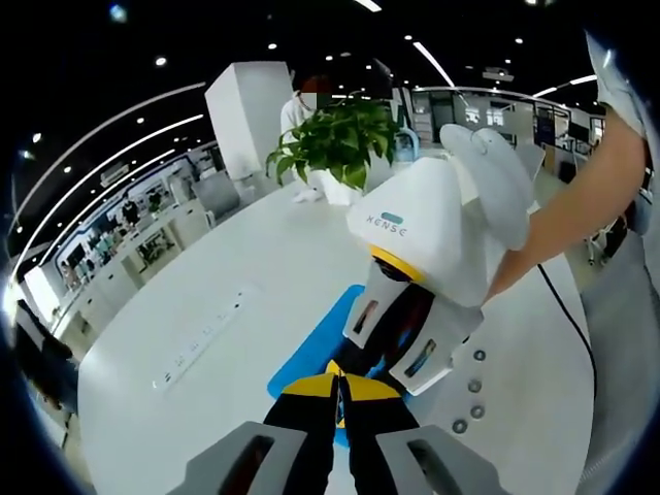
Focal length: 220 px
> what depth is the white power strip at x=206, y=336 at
33.4cm
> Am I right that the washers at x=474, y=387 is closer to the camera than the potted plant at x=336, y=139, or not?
yes
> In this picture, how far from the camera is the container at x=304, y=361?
22.1cm
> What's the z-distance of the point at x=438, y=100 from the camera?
353.7cm
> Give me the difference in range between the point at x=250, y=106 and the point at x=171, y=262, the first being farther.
112.6cm
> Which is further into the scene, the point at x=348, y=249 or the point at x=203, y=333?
the point at x=348, y=249
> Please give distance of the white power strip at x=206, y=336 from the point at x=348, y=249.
33.4cm
